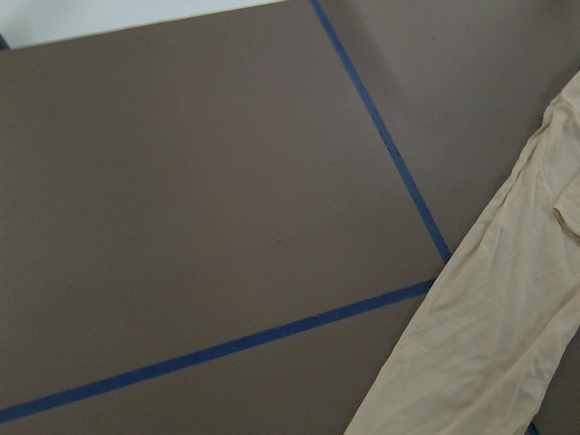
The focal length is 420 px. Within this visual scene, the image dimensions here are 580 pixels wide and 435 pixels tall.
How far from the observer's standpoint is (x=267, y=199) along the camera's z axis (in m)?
0.407

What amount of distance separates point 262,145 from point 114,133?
153 mm

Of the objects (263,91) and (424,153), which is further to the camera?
(263,91)

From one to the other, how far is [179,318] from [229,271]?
0.057 metres

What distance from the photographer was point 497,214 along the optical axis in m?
0.406

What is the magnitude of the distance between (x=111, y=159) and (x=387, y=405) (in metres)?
0.338

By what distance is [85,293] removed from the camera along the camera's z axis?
359 millimetres

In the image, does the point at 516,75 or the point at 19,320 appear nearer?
the point at 19,320

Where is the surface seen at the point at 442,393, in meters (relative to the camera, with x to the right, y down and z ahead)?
(0.119, 0.136, 0.330)

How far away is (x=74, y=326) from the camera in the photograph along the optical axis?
346 mm

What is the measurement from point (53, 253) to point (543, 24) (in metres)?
0.627

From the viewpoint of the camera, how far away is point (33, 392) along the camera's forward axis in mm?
322

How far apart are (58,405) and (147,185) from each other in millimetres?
200

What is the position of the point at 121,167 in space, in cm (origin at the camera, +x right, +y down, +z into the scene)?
(-16.7, -5.2, 41.7)

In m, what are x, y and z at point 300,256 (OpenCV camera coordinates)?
(0.009, 0.033, 0.381)

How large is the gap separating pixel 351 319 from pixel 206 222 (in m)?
0.158

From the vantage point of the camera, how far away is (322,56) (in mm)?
495

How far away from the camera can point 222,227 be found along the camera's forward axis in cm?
39.1

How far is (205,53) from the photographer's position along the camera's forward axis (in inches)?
19.29

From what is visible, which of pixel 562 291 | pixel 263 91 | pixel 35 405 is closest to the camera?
pixel 35 405

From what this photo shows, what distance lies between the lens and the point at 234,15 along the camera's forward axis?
1.708ft

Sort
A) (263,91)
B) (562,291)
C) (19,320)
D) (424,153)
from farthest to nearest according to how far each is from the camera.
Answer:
(263,91) → (424,153) → (562,291) → (19,320)
